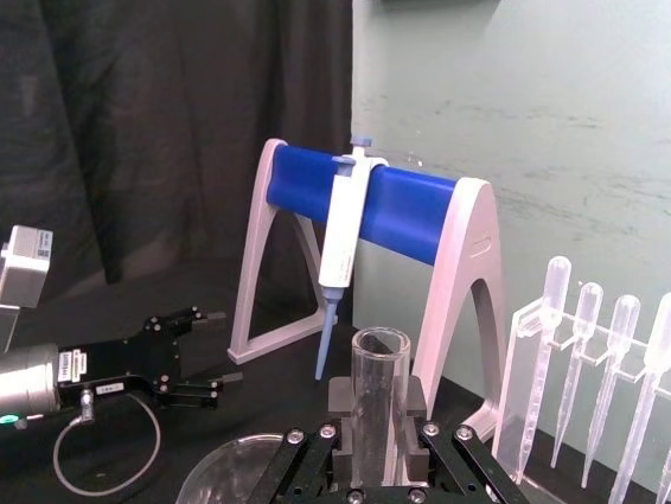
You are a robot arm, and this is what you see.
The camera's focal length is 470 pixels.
Nearer to camera: pixel [433, 416], or pixel [19, 343]?
Pixel [433, 416], it seems.
How far apart, point to point, are pixel [19, 343] and pixel [579, 243]?
Looks like 83cm.
Calculate the distance from pixel [650, 225] to pixel [276, 257].
They're about 69cm apart.
Let me know the depth of pixel [650, 225].
63cm, roughly.
Give the depth of pixel [286, 451] relative to the camera.
13cm from the camera.
